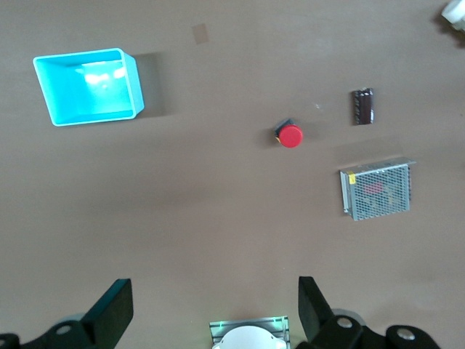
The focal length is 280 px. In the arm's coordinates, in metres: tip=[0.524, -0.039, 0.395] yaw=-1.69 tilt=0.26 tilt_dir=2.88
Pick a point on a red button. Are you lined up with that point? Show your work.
Red button: pixel (291, 134)
Spot straight below the gripper: (236, 139)
Error right in the picture ~ 0.093 m
Error up in the picture ~ 0.021 m
Picture right, in the arm's axes = (cos(yaw), sin(yaw)) = (cos(-1.69), sin(-1.69)) = (-0.119, -0.993)
Picture up, in the arm's axes = (-sin(yaw), cos(yaw)) = (0.993, -0.119)
Move = error right * picture right + error up * picture up = 0.093 * (-0.119, -0.993) + 0.021 * (0.993, -0.119) = (0.010, -0.095) m
Target = tip + move = (0.524, -0.039) + (0.010, -0.095) = (0.534, -0.134) m
Length of the move = sqrt(0.010**2 + (-0.095)**2) = 0.096 m
Lined up (within 0.02 m)? 0.096 >= 0.02, so no
